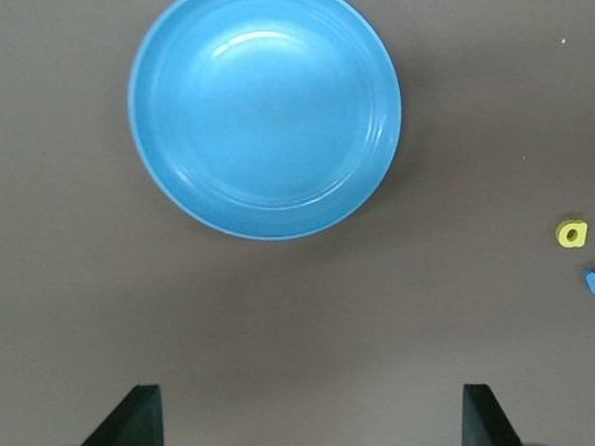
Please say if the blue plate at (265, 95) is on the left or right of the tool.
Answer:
left
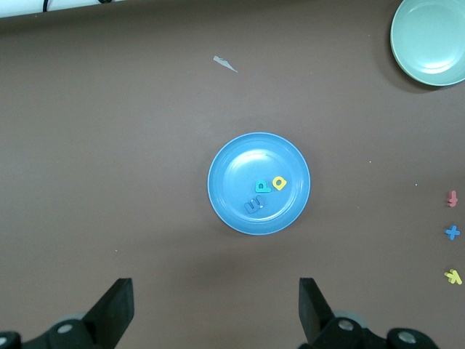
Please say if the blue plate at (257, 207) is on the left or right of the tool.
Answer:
right
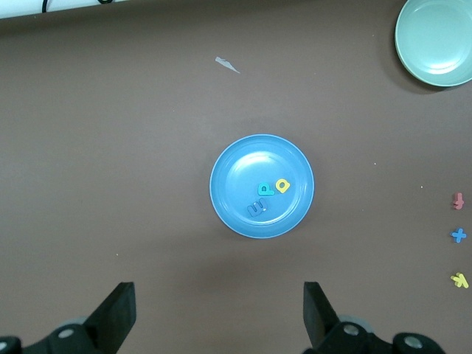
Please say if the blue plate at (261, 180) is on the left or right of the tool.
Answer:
right
